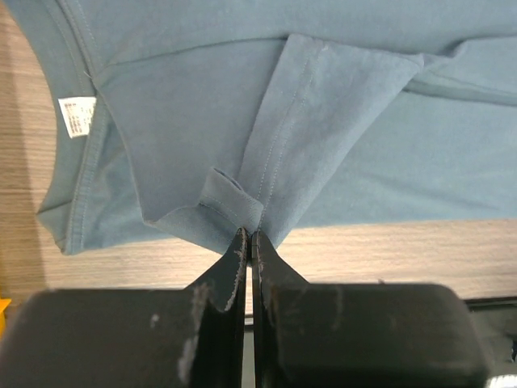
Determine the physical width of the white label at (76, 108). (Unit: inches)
0.8
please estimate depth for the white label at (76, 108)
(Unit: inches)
8.7
